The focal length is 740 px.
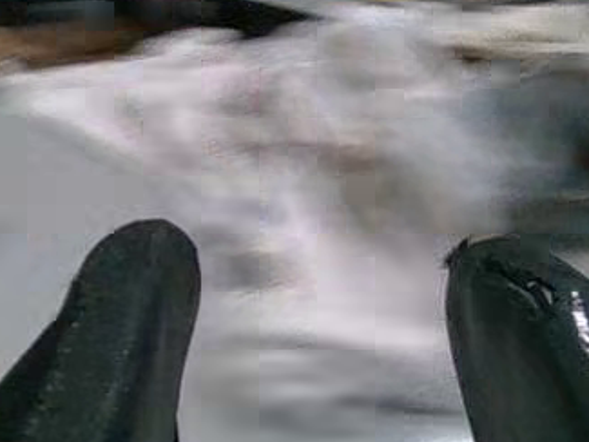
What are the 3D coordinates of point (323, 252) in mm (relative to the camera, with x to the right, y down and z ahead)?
(13, 16, 364)

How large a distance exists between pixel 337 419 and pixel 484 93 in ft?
0.544

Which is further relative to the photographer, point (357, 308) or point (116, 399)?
point (357, 308)

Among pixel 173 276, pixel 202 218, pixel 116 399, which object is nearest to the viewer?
pixel 116 399

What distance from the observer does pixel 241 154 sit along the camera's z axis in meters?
0.490

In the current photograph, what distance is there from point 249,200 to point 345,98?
0.088 meters

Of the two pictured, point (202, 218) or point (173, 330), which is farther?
point (202, 218)

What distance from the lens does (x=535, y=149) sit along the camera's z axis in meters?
0.368

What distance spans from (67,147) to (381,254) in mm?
295

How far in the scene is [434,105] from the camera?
14.15 inches

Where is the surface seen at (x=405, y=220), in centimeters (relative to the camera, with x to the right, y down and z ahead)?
(5.1, 0.0, 35.4)

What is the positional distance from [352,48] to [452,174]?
156mm

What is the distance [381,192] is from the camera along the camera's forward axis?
36.8cm

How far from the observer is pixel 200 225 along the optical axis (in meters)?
0.442

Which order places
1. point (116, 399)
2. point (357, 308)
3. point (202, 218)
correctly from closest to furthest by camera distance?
point (116, 399), point (357, 308), point (202, 218)

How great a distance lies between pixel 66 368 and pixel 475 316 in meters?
0.048

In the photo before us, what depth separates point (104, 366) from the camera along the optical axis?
0.066m

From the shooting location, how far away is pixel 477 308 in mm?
89

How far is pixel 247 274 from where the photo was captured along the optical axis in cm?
38.1

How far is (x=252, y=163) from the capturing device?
46.8cm

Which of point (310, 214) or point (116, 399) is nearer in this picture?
point (116, 399)

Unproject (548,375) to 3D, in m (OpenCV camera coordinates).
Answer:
(0.024, 0.015, 0.072)

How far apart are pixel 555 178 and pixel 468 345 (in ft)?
0.996
